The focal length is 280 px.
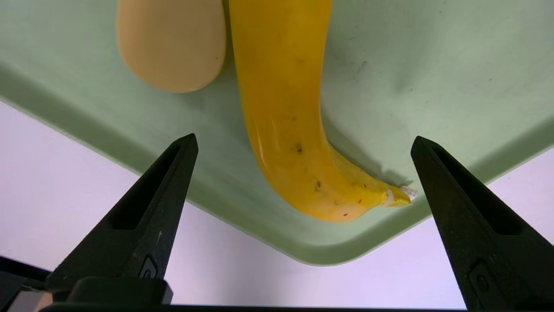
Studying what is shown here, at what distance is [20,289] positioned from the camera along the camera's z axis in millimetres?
206

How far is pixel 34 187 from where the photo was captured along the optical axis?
0.16 meters

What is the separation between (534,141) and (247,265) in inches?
8.05

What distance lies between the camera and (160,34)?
109 millimetres

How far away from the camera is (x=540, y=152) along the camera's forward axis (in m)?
0.16

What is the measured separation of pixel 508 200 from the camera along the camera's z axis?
19.9cm

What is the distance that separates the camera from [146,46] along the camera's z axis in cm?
11.1

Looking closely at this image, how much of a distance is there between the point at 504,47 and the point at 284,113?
113 mm

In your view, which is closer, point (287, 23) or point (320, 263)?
point (287, 23)

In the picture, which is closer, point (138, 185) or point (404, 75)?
point (138, 185)

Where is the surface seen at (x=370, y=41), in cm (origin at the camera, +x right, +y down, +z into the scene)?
(4.0, -5.1, 12.4)

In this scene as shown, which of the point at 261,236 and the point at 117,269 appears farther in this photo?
the point at 261,236

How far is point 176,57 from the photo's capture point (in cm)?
11.3

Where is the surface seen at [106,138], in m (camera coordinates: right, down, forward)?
(-0.086, -0.009, 0.138)

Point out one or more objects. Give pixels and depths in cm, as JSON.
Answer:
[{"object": "banana", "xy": [286, 130], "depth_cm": 10.5}]

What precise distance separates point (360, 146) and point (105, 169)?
14.3cm

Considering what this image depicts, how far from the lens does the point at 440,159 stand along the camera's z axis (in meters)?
0.10

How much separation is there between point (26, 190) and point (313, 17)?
0.18 meters
